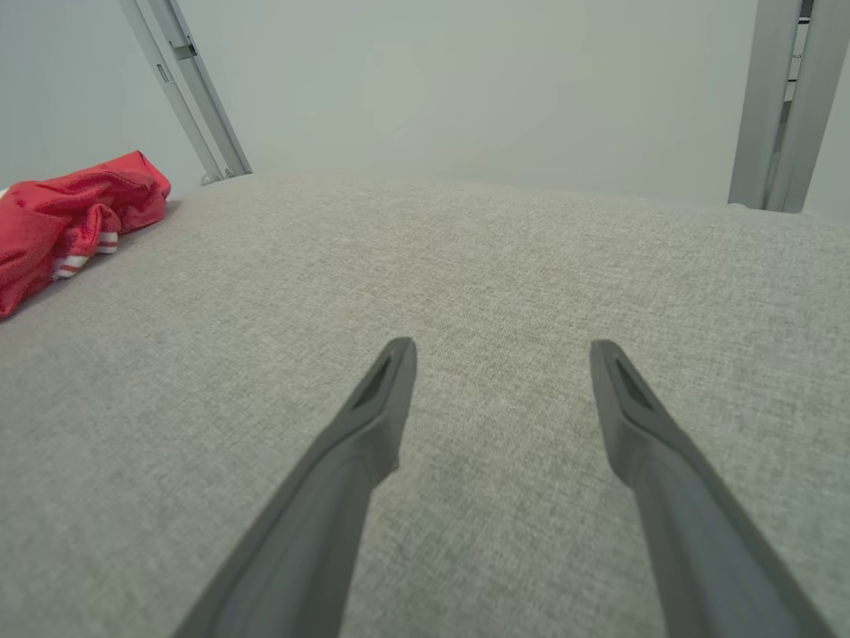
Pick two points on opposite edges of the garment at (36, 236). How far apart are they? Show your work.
Real span ≈ 6.7 cm
Endpoints: (19, 182), (51, 282)
Span in pixels = √((51 - 19)² + (282 - 182)²) = 105 px
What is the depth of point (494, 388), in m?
0.134
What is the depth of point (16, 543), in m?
0.119
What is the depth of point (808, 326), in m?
0.137
